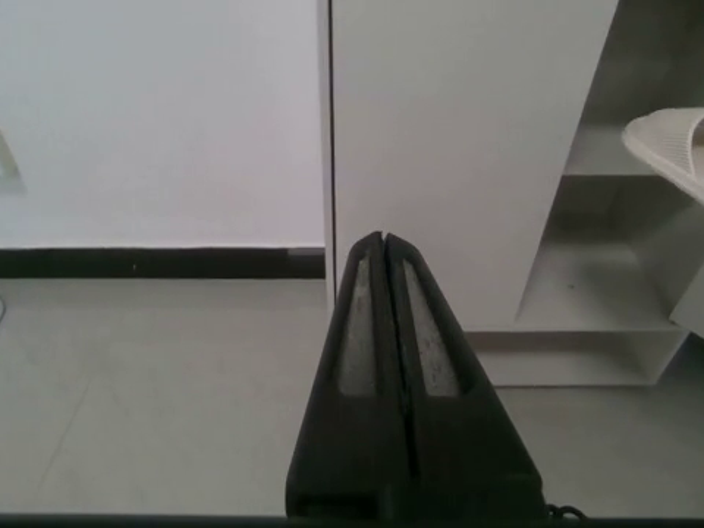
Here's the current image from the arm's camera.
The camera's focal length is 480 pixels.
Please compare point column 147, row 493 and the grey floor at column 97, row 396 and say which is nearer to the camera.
point column 147, row 493
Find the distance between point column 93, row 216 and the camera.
~0.705m
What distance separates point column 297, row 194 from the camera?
~0.695m
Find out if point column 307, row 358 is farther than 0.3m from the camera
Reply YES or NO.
YES
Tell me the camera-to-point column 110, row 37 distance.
~0.563m
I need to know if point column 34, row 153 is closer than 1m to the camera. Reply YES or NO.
YES
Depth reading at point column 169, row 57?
~0.579m
